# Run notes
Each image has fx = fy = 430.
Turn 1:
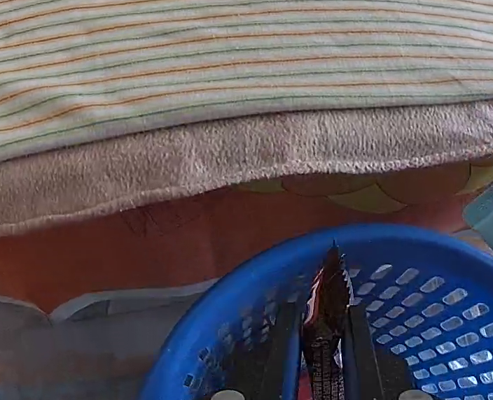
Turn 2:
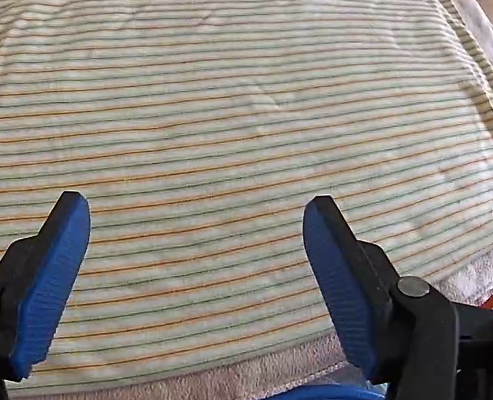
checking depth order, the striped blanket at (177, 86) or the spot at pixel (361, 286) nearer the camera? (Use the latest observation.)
The spot at pixel (361, 286)
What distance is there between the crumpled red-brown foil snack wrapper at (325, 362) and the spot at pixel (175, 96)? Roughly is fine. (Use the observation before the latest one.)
12 cm
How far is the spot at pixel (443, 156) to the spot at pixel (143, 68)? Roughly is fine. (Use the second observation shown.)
25 cm
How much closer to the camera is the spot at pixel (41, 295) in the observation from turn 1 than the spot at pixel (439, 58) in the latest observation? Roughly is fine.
11 cm
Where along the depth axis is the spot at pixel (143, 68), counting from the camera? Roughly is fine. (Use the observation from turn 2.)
29 cm
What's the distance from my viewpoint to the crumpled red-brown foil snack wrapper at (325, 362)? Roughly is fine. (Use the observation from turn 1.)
11 cm
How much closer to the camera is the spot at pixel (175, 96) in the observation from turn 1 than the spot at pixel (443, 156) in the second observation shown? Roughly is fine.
16 cm
